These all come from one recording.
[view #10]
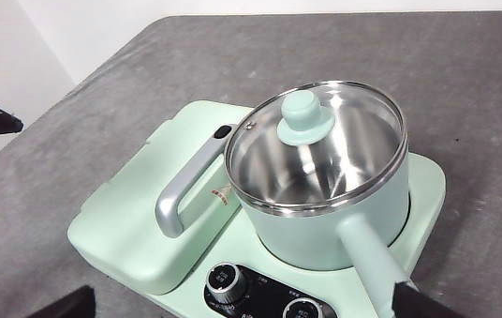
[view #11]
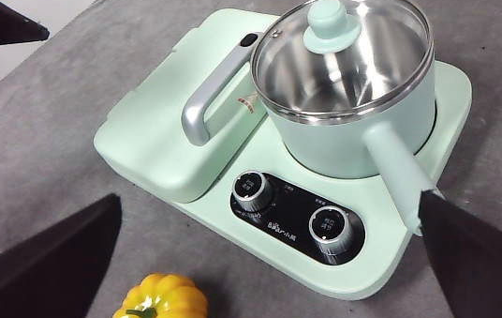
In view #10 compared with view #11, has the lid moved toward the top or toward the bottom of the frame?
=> toward the bottom
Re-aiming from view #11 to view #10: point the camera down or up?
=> up
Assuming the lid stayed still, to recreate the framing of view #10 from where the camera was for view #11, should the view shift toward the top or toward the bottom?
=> toward the top
